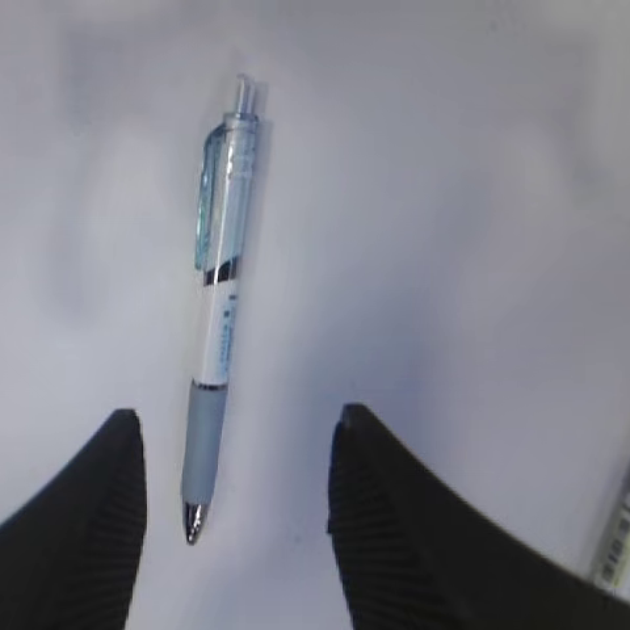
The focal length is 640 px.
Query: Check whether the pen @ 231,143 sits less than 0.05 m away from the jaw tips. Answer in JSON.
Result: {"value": false}
